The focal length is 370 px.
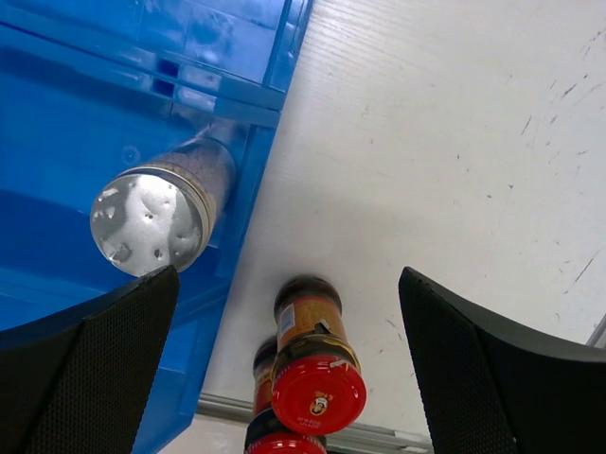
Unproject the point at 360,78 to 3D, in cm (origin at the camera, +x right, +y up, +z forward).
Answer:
(4.8, 12.8, 30.9)

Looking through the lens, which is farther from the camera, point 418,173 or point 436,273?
point 436,273

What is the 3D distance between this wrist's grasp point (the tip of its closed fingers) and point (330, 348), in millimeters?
130

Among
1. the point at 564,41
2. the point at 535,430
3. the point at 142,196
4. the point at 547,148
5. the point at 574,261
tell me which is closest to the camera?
the point at 535,430

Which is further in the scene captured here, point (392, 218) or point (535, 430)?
point (392, 218)

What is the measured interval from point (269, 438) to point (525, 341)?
245 mm

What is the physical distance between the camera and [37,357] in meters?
0.07

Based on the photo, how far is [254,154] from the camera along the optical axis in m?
0.27

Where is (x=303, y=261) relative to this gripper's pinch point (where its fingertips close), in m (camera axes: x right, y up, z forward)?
(0.007, -0.012, 0.214)

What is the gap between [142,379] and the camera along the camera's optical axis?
0.12 m

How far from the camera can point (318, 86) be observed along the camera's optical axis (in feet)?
1.01

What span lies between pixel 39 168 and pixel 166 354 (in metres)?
0.21

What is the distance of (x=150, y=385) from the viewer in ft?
0.41

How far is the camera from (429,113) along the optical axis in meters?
0.32

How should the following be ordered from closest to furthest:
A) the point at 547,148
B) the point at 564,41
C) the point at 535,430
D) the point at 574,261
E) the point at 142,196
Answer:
the point at 535,430
the point at 142,196
the point at 564,41
the point at 547,148
the point at 574,261

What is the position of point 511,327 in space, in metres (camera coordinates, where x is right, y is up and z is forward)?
(0.049, -0.022, 0.087)

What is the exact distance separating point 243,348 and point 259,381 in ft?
0.20

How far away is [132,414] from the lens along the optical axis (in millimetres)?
112

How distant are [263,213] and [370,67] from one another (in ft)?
0.51

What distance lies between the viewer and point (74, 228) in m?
0.30

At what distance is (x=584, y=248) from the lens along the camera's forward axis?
0.38 metres

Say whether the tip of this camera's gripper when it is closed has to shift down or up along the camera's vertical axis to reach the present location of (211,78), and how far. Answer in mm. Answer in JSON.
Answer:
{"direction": "up", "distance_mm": 100}

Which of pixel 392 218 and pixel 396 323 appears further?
pixel 396 323

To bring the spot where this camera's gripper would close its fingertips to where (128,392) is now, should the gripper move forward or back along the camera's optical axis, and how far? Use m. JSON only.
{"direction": "back", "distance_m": 0.041}

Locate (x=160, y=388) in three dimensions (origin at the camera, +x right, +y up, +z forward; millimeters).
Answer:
(-144, -157, 370)

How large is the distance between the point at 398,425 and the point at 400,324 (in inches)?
5.70

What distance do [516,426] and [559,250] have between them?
0.38 metres
